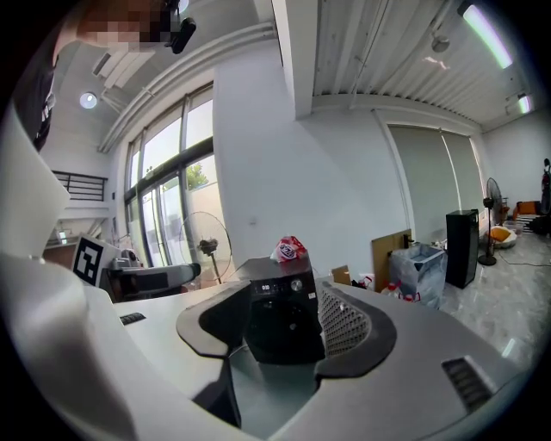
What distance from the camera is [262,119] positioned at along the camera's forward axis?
1.503m

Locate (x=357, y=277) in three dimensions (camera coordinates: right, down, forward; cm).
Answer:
(94.7, 72.0, 139.8)

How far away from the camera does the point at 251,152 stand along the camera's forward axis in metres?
1.533

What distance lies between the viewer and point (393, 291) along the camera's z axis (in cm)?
93.6

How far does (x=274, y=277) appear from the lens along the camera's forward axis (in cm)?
72.4

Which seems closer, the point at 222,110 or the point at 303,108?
the point at 303,108

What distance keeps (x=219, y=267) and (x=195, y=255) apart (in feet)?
2.789

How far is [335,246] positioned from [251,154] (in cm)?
152.2

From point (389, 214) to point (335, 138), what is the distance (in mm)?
1168

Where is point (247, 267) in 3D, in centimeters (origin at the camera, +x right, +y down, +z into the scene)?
(-27.5, 39.3, 101.5)

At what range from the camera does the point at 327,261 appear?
57.03 inches

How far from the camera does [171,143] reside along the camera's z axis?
2074 mm

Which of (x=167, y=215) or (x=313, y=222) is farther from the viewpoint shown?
(x=167, y=215)

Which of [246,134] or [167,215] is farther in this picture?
[167,215]

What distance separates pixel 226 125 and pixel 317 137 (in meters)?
1.292

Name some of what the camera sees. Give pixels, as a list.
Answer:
- machine (284, 332)

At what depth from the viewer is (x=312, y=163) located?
4.739 feet

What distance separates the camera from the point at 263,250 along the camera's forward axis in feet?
5.063
